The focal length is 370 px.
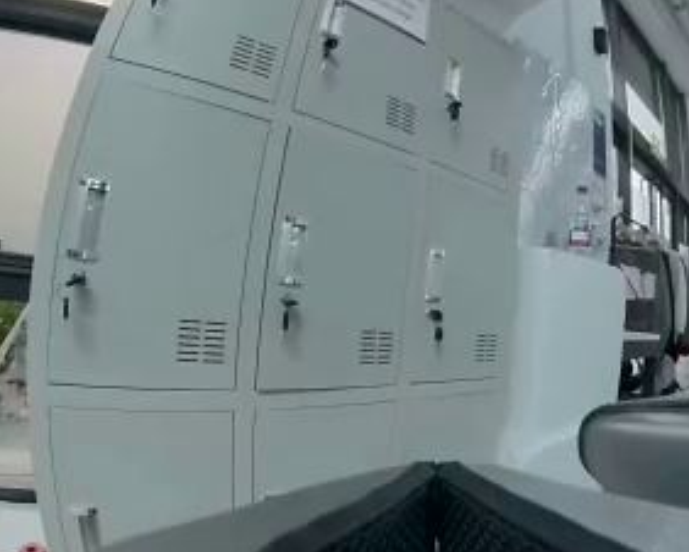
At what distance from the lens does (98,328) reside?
1.538 ft

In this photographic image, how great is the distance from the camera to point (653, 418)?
0.240 ft

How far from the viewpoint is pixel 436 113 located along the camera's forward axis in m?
0.72

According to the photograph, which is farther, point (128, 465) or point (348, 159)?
point (348, 159)

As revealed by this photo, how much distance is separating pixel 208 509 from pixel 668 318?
2545 millimetres

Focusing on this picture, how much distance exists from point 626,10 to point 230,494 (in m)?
5.42

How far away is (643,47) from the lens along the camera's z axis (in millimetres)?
3198

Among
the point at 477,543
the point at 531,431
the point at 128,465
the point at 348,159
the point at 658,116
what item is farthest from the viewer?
the point at 658,116

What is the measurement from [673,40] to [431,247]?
5.38 metres

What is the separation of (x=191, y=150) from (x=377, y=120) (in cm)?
32.9

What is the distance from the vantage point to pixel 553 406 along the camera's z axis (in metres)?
0.80

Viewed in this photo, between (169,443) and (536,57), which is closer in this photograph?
(169,443)

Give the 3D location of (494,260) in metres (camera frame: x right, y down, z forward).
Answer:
(0.341, -0.038, 0.793)

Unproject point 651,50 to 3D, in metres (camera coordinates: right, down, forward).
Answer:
(3.815, -3.078, 3.327)

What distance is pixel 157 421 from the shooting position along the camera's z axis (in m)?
0.50

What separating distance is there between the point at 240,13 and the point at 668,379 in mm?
2865

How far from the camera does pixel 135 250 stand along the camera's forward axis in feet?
1.61

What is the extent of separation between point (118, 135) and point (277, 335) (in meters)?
0.37

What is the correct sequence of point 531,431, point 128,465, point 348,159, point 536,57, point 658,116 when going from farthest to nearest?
point 658,116 > point 536,57 > point 531,431 > point 348,159 > point 128,465

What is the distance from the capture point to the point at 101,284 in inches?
18.57

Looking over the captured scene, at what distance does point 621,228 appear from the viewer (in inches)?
75.02

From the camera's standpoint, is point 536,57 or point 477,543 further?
point 536,57

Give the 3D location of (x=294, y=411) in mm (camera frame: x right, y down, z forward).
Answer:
(-86, 218, 585)
